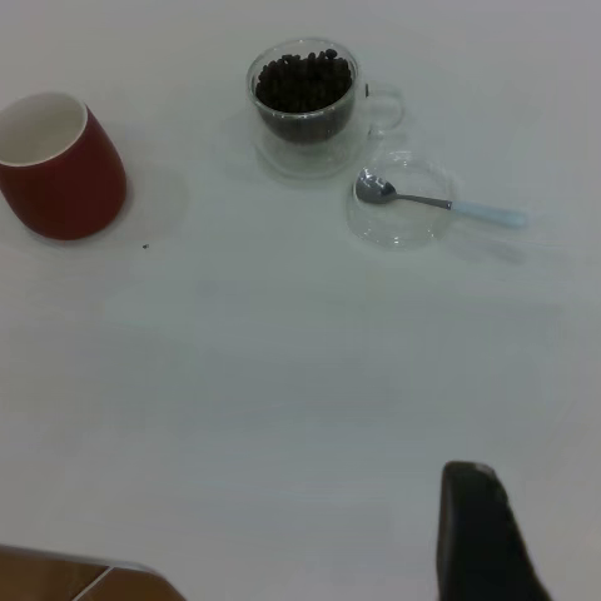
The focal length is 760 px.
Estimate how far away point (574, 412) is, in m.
0.497
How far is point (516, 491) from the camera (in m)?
0.474
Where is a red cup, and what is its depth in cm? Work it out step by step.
Location: (53, 159)
Opposite edges: (23, 98), (89, 235)
Apparent size = sqrt((89 - 23)**2 + (235 - 98)**2) = 152 px
True size ~ 11.2 cm
Depth = focal length * true size / apparent size = 760 * 11.2 / 152 = 56.0 cm
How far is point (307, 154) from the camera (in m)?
0.622
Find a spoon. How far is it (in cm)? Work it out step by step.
Location: (373, 190)
Opposite edges: (355, 182), (518, 227)
Apparent size = sqrt((518 - 355)**2 + (227 - 182)**2) = 169 px
True size ~ 13.1 cm
Depth = focal length * true size / apparent size = 760 * 13.1 / 169 = 58.9 cm
